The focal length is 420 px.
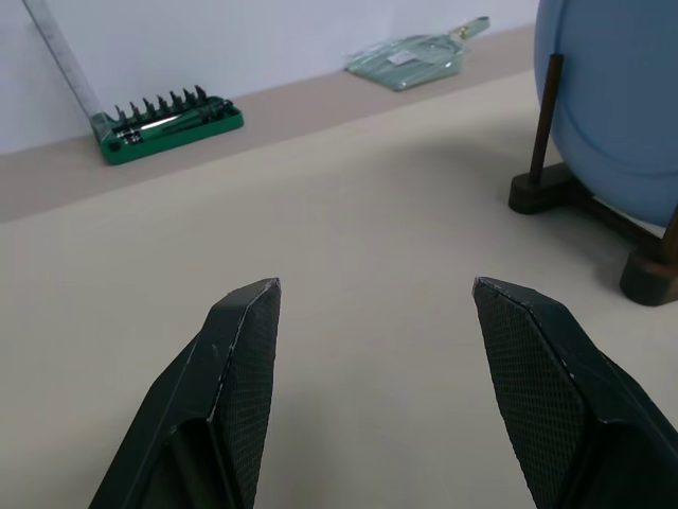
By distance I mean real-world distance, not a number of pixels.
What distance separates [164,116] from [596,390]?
1.641 ft

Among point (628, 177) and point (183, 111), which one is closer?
point (628, 177)

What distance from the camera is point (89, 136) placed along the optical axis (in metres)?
0.503

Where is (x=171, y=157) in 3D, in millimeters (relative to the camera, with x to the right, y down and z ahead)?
(-172, -102, 429)

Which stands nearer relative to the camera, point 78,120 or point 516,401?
point 516,401

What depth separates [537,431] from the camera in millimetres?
71

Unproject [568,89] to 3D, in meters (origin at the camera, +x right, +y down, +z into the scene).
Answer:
(0.127, -0.092, 0.228)

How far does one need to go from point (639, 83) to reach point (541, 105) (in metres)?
0.055

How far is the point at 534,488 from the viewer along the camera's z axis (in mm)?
73

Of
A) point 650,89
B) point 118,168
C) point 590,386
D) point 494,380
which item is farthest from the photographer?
point 118,168

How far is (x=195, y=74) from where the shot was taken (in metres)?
0.527

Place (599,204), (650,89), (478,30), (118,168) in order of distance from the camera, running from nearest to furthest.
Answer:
(650,89), (599,204), (118,168), (478,30)

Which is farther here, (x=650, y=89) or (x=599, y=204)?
(x=599, y=204)

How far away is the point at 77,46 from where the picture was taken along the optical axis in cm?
46.0

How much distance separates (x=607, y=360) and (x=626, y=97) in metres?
0.188

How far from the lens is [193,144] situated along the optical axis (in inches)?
17.72

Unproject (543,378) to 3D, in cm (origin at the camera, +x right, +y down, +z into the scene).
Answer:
(3.4, 2.0, 6.8)

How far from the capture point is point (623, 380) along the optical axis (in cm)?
6.2

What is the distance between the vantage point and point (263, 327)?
85 mm

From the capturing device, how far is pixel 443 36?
578 mm

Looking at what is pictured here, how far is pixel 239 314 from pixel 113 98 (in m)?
0.534

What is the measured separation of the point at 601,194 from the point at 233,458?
24.6 centimetres

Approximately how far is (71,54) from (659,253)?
1.860 feet
